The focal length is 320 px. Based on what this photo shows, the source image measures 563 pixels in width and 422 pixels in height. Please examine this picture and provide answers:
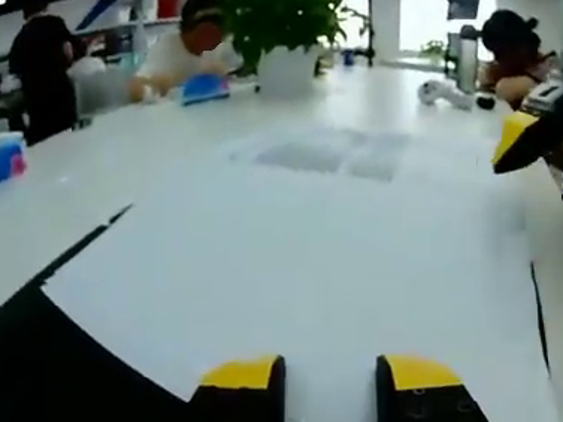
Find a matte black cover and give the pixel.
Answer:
(27, 383)

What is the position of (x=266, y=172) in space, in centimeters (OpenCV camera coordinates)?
(-1.4, -3.6, 29.1)

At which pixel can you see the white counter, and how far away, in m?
(206, 158), 0.351 m

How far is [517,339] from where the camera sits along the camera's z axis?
10.6cm

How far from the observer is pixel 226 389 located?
0.079 metres

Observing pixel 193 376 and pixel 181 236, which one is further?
pixel 181 236

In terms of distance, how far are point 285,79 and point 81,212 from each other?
0.592 m

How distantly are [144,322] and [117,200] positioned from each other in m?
0.178

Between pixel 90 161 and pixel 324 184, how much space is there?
381 millimetres

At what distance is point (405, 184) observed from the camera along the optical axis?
24.8 cm

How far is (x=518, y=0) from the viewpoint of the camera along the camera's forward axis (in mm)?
3105

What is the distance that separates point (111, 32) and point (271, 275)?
494.7 centimetres

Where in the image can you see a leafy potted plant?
(281, 26)

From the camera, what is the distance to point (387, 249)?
0.583 ft

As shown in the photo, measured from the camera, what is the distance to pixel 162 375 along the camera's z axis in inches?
4.63

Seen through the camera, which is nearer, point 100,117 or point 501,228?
point 501,228

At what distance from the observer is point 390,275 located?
0.521 feet

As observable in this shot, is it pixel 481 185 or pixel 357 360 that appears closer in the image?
pixel 357 360

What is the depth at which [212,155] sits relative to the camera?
362mm

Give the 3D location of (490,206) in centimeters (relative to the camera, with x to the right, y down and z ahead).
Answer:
(16.4, -0.5, 21.1)
